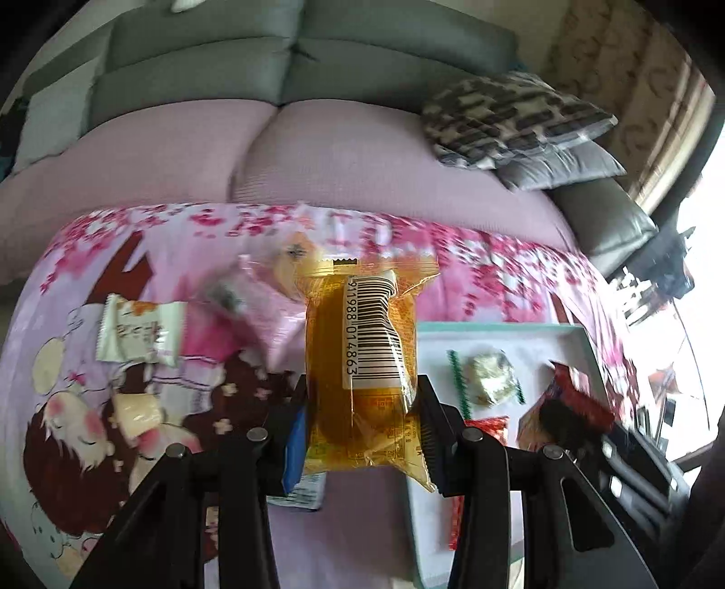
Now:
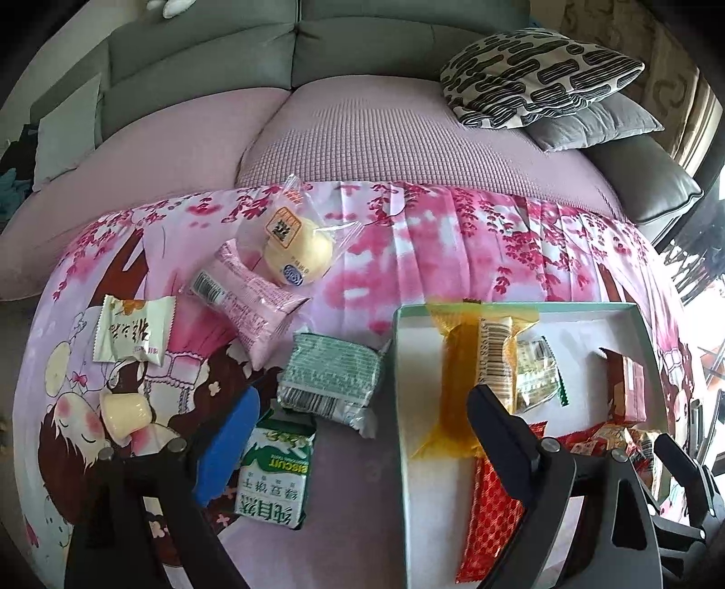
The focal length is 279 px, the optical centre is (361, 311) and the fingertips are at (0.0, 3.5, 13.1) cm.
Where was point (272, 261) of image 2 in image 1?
[285, 278]
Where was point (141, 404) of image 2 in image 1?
[155, 404]
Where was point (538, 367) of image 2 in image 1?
[500, 374]
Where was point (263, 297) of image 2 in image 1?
[284, 309]
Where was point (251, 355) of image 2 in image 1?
[268, 360]
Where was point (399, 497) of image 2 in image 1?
[404, 479]
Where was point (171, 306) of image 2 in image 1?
[182, 310]
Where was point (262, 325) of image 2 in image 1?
[282, 333]
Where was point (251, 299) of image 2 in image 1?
[272, 311]
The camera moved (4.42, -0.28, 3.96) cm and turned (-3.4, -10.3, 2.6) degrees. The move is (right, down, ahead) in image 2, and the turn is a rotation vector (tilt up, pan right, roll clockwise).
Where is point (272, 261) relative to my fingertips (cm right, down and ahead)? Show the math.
Match in image 1: (285, 278)
Lens distortion: small
Corrected for the turn = (285, 278) rotated by (3.4, 10.3, -2.6) degrees = (335, 265)
Shift in x = 335 − 272 = 63 px
Pixels from centre = 335 − 361 = -26 px
Depth = (focal length × move right − pixels from centre × move ahead) ÷ shift = (279 × 4.42 − (-26) × 3.96) ÷ 63 = (1233.18 − (-102.96)) ÷ 63 = 1336.14 ÷ 63 = 21.2 cm
Right of the camera ≈ -7.1 cm
Down from the camera ≈ -4.0 cm
From the fingertips = (right, down, depth) − fingertips = (-7.1, -4.0, 21.2) − (0.0, 3.5, 13.1) = (-7.1, -7.5, 8.1) cm
Between the fingers? no
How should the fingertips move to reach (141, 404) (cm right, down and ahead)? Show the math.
Match in image 1: (155, 404)
Lens distortion: too large to triangulate
Estimated depth ≈ 15.6 cm
Right of the camera ≈ -16.9 cm
Down from the camera ≈ 7.1 cm
From the fingertips = (right, down, depth) − fingertips = (-16.9, 7.1, 15.6) − (0.0, 3.5, 13.1) = (-16.9, 3.6, 2.5) cm
Between the fingers? no
